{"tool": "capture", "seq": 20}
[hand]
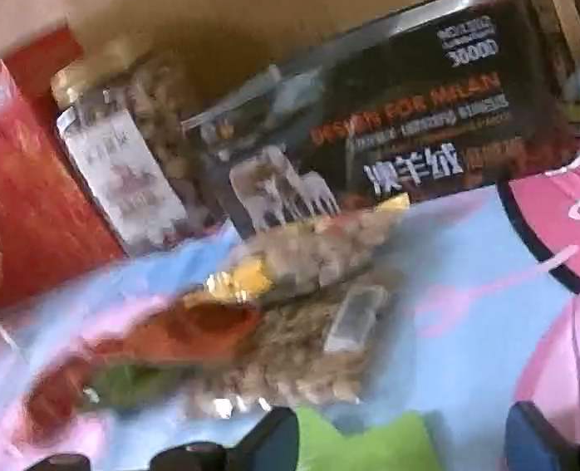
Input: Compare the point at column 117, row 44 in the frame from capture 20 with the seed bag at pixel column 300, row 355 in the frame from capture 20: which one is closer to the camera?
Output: the seed bag at pixel column 300, row 355 in the frame from capture 20
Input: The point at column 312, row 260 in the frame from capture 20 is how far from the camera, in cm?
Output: about 24.8 cm
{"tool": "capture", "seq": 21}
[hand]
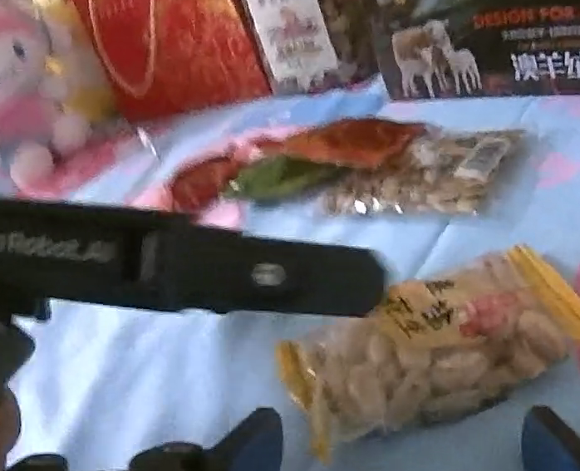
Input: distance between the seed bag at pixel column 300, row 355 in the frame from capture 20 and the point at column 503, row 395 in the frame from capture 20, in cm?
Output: about 7.9 cm
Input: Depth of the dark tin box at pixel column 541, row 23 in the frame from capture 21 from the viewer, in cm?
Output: about 30.9 cm
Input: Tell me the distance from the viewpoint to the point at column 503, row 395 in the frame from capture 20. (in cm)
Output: about 16.5 cm
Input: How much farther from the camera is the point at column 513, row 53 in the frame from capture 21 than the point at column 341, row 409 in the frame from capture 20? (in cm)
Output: 13.4 cm
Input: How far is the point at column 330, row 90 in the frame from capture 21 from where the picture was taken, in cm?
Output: about 49.8 cm
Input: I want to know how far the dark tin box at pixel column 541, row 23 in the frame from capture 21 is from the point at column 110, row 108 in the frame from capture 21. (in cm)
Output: about 50.9 cm
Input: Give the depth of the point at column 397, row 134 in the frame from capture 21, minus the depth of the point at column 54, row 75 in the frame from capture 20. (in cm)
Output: -16.3 cm
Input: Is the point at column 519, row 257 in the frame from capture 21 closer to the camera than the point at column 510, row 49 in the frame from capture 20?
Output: yes
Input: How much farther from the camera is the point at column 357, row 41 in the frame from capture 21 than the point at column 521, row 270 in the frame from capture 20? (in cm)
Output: 27.4 cm
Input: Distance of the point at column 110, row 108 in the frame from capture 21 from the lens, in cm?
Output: about 68.4 cm
